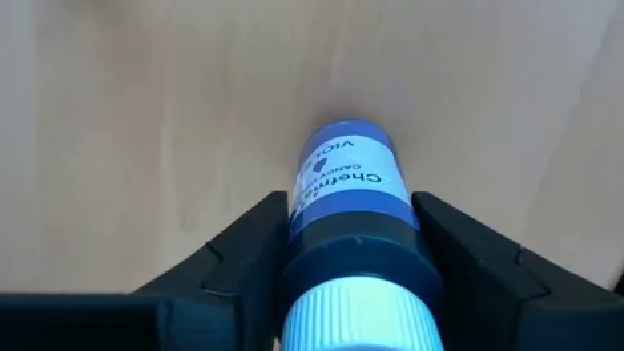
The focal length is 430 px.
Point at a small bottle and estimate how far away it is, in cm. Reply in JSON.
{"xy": [361, 282], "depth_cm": 6.8}
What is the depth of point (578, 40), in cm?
14.0
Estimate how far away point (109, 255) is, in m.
0.176
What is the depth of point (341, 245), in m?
0.074
